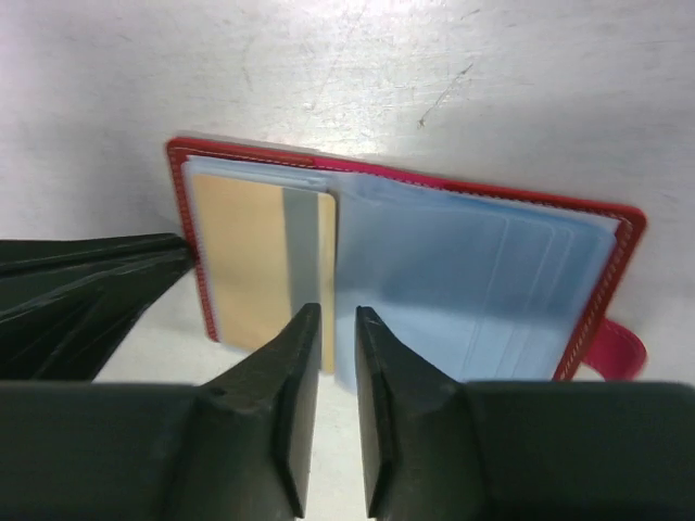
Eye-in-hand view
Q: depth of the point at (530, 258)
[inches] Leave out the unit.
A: 5.4
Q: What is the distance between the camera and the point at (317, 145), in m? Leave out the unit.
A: 0.142
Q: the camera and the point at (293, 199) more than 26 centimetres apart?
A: no
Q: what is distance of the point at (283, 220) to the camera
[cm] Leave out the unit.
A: 15.4
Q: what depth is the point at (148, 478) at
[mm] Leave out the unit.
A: 29
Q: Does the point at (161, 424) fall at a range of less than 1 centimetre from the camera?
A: no
